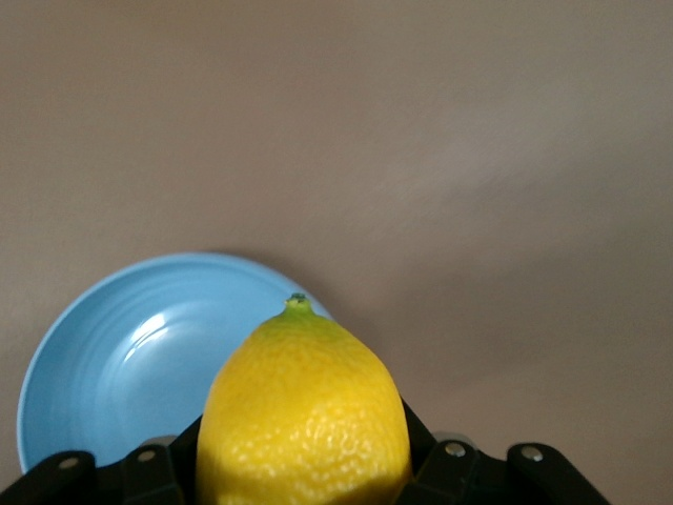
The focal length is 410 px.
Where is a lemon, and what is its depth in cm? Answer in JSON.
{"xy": [305, 425], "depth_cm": 9.5}
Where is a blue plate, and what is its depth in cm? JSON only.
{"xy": [122, 370], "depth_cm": 24.4}
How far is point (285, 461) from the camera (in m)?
0.091
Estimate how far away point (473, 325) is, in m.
0.267
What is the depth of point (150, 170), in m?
0.250
